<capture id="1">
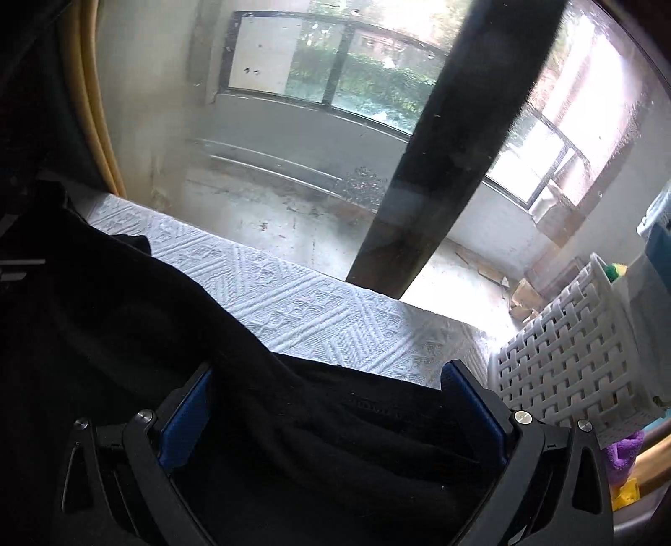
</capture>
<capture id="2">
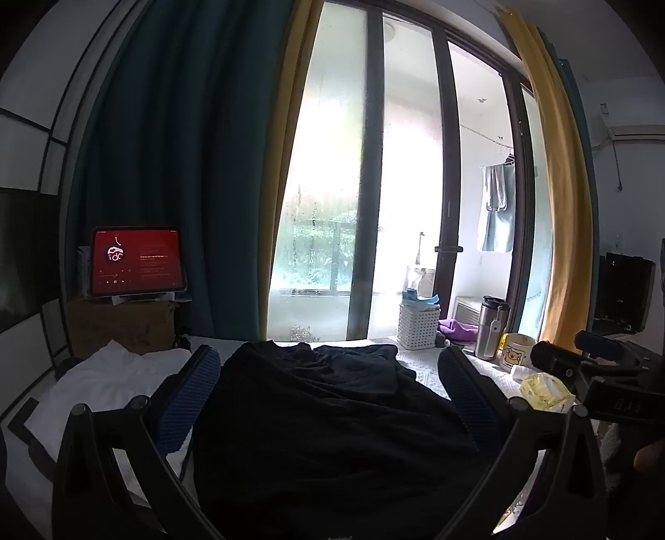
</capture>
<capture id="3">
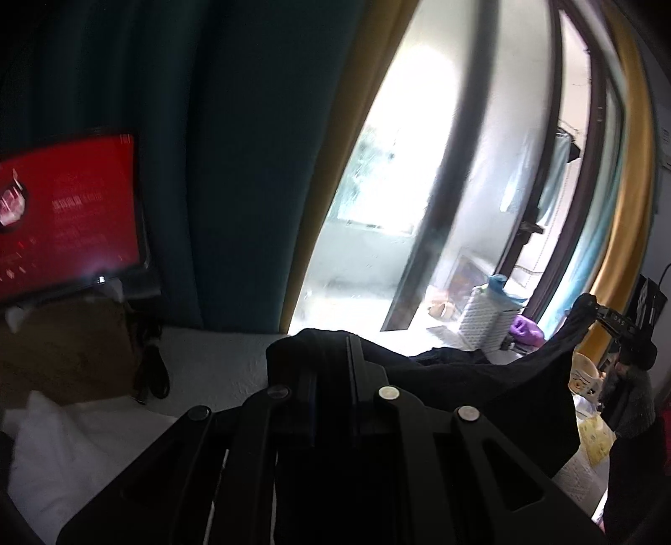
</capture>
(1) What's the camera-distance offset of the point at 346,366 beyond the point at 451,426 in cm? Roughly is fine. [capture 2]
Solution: The gap is 21cm.
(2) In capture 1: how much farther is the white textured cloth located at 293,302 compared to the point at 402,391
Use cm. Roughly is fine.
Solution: 2cm.
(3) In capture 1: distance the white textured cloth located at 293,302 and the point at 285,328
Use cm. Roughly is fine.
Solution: Somewhere around 2cm.
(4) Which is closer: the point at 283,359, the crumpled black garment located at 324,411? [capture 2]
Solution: It's the crumpled black garment located at 324,411.
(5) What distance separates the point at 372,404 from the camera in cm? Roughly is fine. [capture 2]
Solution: Maybe 40cm.
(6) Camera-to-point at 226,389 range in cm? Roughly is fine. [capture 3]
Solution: The camera is 29cm from the point at 226,389.
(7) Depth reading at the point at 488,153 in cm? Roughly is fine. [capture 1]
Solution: I'd estimate 15cm.
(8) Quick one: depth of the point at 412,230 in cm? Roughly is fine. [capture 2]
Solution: Roughly 83cm from the viewpoint.
